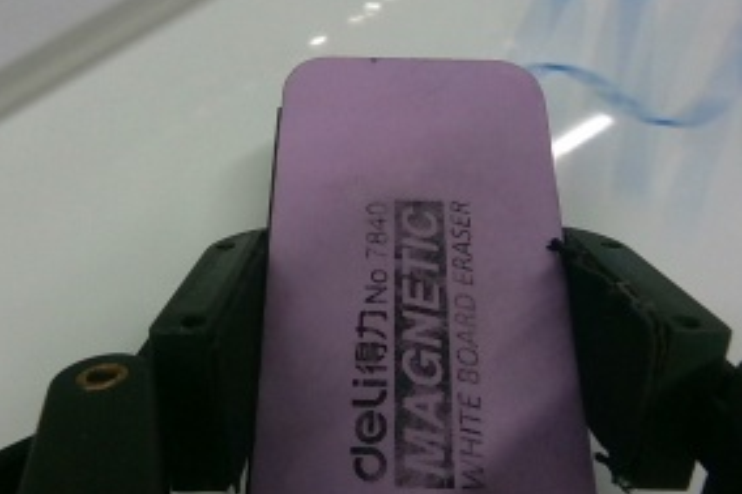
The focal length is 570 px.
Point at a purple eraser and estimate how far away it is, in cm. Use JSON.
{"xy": [421, 469], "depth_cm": 7.5}
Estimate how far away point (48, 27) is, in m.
0.184
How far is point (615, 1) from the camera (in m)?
0.148
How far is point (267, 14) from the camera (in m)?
0.161
